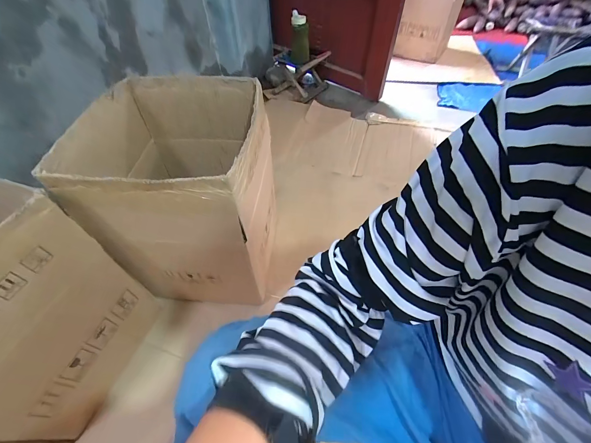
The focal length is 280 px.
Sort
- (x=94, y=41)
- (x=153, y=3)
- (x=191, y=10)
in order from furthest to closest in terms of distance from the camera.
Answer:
(x=191, y=10)
(x=153, y=3)
(x=94, y=41)

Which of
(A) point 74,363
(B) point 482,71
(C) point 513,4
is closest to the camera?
(A) point 74,363

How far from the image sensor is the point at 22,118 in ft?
2.272

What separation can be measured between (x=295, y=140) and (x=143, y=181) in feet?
2.842

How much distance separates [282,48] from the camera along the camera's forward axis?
1.472m

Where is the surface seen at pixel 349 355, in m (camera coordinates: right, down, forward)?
(0.045, 0.113, 0.231)

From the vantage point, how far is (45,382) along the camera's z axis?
1.612 feet

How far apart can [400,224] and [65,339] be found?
2.044ft

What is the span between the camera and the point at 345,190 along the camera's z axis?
101.7cm

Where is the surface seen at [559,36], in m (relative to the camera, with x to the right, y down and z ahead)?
(1.359, -0.952, 1.419)

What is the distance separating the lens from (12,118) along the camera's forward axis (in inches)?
26.58

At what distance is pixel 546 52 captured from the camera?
4.773 ft

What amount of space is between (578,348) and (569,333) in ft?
0.034

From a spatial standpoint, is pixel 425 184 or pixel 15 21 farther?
pixel 15 21

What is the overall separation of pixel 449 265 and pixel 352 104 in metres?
1.338

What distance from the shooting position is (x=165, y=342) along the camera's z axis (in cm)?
71.8

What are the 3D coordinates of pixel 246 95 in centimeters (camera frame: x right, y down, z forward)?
(-10.9, -28.2, 61.6)

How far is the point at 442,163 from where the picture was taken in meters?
0.208

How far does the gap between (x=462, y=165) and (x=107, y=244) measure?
62.0cm

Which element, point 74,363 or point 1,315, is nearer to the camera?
point 1,315

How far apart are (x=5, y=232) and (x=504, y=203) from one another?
0.557 meters

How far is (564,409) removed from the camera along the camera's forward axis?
7.36 inches

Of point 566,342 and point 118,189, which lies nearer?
point 566,342
